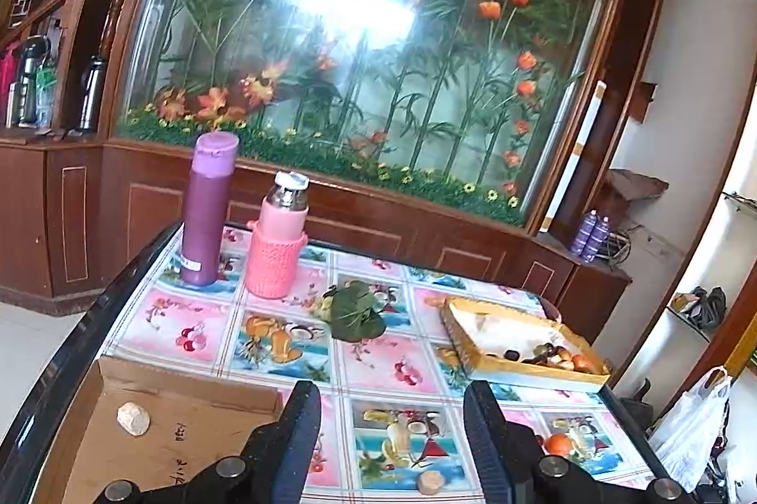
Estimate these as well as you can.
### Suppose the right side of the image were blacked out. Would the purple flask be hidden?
no

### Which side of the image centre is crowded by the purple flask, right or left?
left

